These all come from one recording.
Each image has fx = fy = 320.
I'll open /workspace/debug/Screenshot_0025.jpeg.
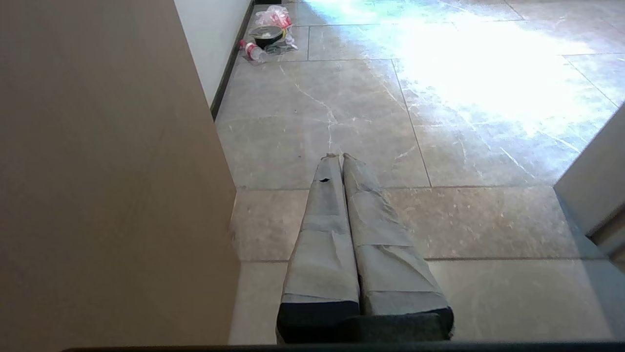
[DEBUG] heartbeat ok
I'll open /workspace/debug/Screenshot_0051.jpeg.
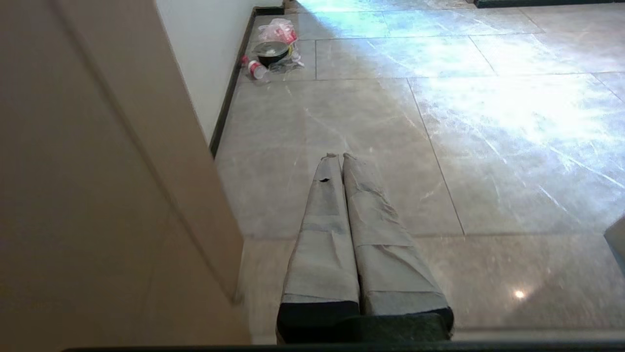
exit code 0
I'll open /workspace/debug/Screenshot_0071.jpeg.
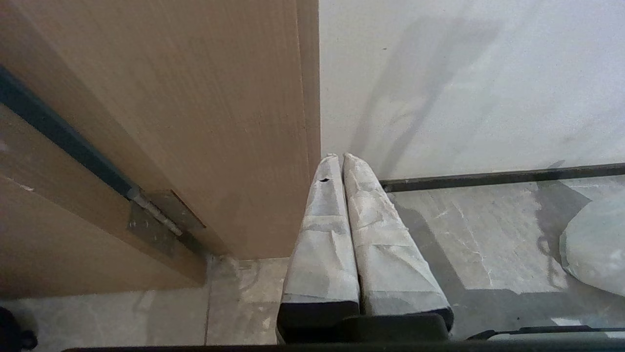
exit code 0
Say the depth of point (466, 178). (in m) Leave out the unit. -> 0.81
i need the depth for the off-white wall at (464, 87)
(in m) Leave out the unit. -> 0.52
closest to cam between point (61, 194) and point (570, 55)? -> point (61, 194)
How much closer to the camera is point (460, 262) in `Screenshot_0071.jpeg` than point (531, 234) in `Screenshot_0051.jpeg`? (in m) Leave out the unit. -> 0.14
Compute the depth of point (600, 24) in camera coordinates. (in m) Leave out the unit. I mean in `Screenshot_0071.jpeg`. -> 0.43
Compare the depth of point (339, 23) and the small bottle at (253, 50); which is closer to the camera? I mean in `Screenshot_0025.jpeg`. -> small bottle at (253, 50)
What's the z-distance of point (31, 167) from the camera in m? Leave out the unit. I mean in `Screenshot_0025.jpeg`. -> 0.25
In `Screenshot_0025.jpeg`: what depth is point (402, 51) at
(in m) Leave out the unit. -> 1.61
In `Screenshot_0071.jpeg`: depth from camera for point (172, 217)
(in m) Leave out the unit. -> 0.54
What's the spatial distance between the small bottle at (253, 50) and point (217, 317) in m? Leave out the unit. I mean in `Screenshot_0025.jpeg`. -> 1.29
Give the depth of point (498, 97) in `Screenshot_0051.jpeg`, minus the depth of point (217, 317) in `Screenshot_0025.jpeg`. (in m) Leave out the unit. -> 0.67
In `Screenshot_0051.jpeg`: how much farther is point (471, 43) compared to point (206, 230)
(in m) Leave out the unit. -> 1.11
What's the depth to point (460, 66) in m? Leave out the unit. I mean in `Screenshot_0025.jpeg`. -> 1.50
